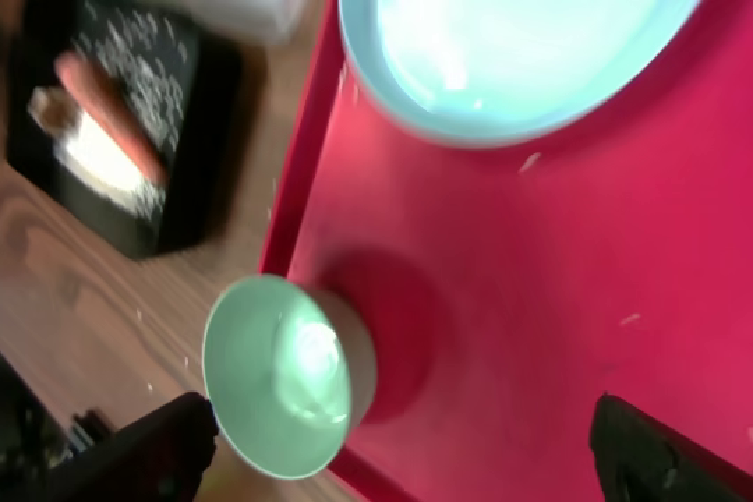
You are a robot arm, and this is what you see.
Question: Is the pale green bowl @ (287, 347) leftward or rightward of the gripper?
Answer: left

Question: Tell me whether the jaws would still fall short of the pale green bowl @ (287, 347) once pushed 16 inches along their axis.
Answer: No

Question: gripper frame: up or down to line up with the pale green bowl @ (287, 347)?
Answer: Down

